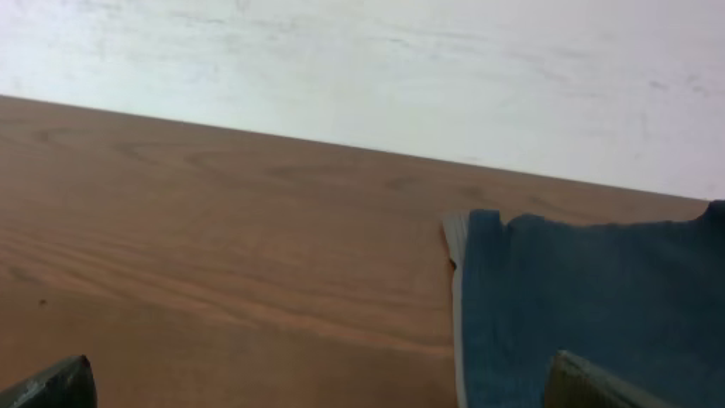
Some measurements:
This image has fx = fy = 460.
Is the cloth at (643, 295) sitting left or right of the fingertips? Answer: Right.
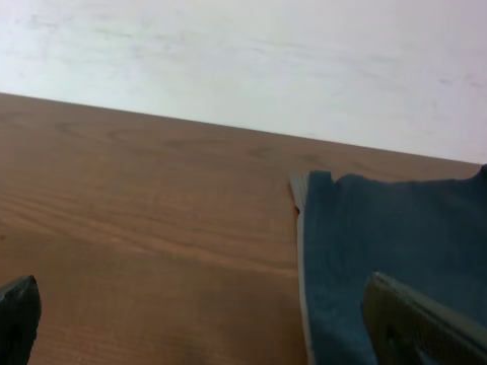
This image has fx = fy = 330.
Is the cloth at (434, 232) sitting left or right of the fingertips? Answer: Right.
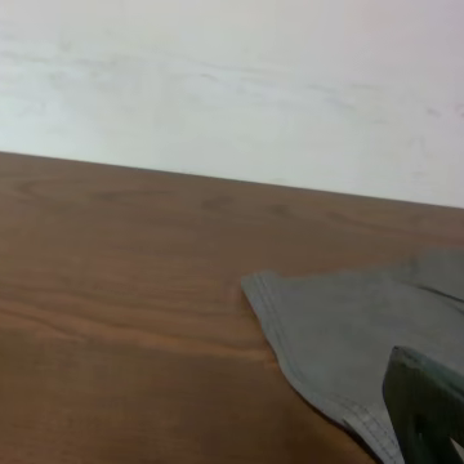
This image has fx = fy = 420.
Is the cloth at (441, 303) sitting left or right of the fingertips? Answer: Right.
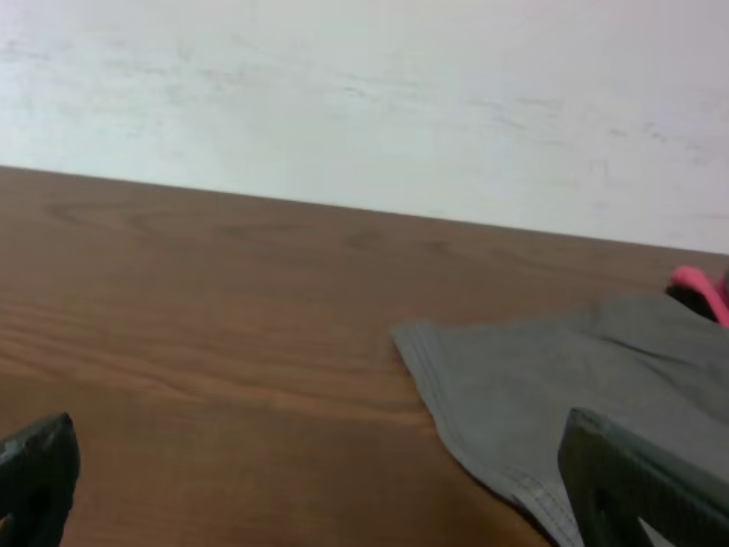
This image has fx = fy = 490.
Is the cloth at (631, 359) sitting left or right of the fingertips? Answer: Right.
